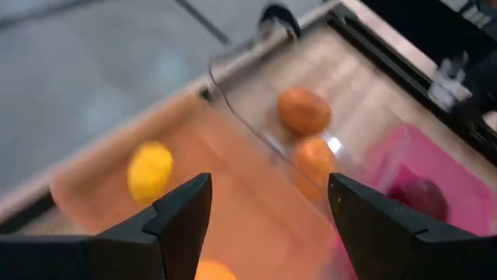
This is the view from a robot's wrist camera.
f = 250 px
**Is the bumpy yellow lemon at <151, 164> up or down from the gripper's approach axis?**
down

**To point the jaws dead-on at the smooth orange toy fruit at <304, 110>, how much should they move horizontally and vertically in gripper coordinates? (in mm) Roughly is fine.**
right: 70; down: 27

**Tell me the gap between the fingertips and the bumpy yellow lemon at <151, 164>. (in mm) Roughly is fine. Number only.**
213

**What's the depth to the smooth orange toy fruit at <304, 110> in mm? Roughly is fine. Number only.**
373

